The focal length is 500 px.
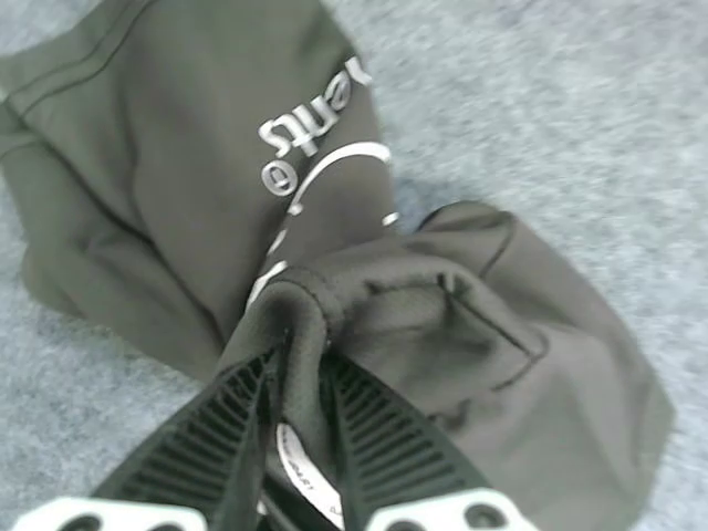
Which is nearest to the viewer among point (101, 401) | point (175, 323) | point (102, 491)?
point (102, 491)

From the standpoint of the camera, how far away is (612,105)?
206 mm

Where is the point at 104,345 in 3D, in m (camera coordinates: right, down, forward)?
(-0.087, 0.031, 0.182)

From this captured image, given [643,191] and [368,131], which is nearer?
[368,131]

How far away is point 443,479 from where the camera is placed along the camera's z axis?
83mm

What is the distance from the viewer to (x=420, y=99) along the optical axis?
203mm

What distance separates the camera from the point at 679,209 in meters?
0.199

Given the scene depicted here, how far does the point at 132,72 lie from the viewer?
0.583 feet

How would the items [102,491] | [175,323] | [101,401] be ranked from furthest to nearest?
[101,401], [175,323], [102,491]

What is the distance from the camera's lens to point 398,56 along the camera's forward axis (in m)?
0.206

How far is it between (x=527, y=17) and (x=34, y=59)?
193 mm

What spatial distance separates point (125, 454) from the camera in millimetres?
176

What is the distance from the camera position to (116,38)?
181mm

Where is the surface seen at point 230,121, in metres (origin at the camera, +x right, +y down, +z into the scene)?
(-0.039, -0.047, 0.171)

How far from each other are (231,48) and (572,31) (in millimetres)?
140

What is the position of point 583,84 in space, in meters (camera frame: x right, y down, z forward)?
(0.097, -0.072, 0.207)

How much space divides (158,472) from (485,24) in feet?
0.668

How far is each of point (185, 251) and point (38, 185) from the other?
0.200 feet

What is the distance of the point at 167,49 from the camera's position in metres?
0.174

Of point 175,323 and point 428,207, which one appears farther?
point 428,207

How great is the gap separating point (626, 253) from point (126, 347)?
191mm

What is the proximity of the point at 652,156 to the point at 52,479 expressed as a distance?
0.255 m

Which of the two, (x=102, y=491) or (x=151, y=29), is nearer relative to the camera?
(x=102, y=491)
